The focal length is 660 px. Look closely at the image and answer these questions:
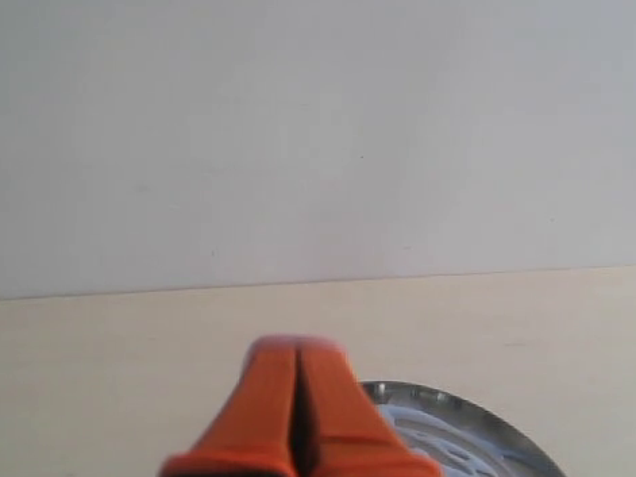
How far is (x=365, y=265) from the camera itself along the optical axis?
807 mm

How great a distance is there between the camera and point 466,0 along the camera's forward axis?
661 millimetres

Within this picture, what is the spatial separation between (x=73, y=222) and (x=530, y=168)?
0.528 meters

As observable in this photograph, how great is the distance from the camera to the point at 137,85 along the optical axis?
1.940 feet

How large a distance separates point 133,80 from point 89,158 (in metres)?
0.086

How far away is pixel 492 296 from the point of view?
83.5cm

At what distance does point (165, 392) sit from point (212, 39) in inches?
12.49

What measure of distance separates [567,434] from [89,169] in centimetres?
51.0

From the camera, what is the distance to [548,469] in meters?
0.584

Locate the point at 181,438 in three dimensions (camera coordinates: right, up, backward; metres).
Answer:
(-0.111, -0.162, -0.547)

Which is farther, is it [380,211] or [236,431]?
[380,211]

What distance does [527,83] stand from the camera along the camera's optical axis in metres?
0.742

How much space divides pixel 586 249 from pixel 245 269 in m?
0.488

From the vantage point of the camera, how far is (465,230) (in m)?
0.834

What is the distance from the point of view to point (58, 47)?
55.1cm

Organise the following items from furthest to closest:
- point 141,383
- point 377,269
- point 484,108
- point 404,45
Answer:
point 377,269 > point 484,108 > point 404,45 > point 141,383

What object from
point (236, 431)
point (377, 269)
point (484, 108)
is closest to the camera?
point (236, 431)

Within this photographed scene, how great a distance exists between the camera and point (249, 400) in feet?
0.307

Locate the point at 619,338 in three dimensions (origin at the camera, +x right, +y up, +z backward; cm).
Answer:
(35.2, -11.6, -80.2)

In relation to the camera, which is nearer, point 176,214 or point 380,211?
point 176,214

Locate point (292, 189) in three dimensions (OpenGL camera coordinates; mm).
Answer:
(-28, 52, -710)

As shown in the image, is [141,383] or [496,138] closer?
[141,383]

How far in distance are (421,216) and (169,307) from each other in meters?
0.313
